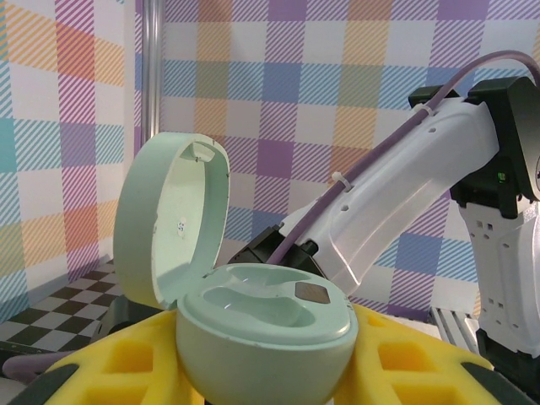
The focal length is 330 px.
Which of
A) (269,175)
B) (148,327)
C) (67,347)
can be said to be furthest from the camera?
(269,175)

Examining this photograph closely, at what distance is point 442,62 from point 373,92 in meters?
0.143

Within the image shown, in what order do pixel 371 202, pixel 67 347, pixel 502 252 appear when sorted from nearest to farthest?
1. pixel 371 202
2. pixel 502 252
3. pixel 67 347

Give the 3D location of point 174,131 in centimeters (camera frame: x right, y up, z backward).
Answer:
(-23.8, 18.9, -86.4)

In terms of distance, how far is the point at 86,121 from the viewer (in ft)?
2.254

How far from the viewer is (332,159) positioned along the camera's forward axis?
2.501 ft

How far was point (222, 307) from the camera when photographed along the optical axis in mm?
70

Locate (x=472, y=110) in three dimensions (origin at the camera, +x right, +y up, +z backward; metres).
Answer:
(0.152, 0.068, -0.240)

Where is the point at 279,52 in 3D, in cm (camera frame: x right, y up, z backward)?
(3.3, 34.6, -75.7)

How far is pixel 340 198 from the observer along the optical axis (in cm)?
24.1

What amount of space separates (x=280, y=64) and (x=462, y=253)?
1.912 ft

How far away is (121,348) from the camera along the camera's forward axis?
66 mm

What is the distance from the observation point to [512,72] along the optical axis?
637mm

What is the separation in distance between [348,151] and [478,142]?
1.668ft

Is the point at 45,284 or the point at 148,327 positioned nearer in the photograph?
the point at 148,327

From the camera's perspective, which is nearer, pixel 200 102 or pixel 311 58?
pixel 311 58

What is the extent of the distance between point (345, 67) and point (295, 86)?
116 millimetres

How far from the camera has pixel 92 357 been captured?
0.061 m

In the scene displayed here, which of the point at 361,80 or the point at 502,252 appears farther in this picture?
the point at 361,80

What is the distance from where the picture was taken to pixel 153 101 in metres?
0.838

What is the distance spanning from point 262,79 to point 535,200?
2.064 ft

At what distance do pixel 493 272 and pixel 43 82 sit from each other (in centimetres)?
73.6

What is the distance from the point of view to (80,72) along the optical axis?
654mm
